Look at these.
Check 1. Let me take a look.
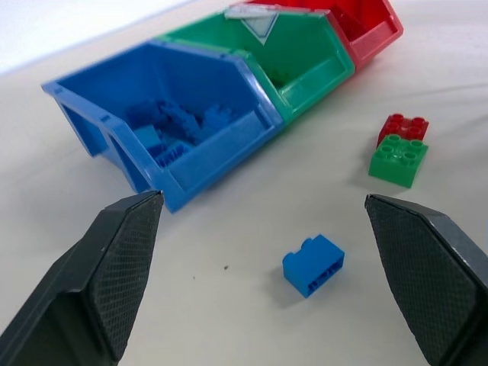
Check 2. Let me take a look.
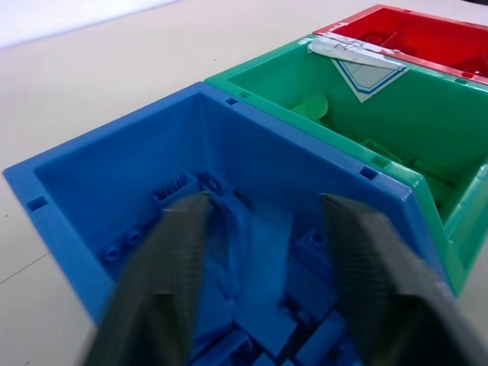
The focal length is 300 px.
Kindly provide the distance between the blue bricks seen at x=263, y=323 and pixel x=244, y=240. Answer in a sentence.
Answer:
From the blue bricks seen at x=263, y=323 to pixel x=244, y=240 it is 0.047 meters.
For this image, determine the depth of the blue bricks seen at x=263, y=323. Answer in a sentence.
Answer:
The camera is separated from the blue bricks seen at x=263, y=323 by 0.140 meters.
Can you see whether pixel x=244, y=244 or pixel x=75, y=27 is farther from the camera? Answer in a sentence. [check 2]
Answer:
When pixel x=244, y=244 and pixel x=75, y=27 are compared by camera distance, the farther is pixel x=75, y=27.
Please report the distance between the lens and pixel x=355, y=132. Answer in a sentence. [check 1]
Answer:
The estimated depth of pixel x=355, y=132 from the camera is 0.283 meters.
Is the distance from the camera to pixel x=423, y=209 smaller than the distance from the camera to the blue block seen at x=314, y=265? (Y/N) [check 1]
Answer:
Y
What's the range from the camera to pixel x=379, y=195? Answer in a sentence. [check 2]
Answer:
Seen from the camera, pixel x=379, y=195 lies at a depth of 0.125 meters.
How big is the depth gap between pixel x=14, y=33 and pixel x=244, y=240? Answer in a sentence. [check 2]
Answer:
The distance from the camera to pixel x=14, y=33 minus the distance to pixel x=244, y=240 comes out to 0.261 meters.
